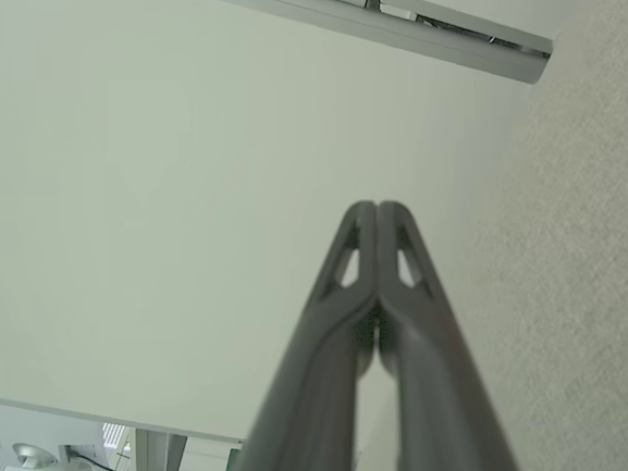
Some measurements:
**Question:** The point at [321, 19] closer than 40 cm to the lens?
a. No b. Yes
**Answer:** a

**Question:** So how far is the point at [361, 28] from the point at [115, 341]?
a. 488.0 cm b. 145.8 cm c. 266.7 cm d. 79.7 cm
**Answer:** d

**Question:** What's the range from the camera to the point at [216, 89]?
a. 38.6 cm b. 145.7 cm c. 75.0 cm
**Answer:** c

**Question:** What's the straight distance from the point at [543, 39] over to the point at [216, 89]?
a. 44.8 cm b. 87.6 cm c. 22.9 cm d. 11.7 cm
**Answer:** a

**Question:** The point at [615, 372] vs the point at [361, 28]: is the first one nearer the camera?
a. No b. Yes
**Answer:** b

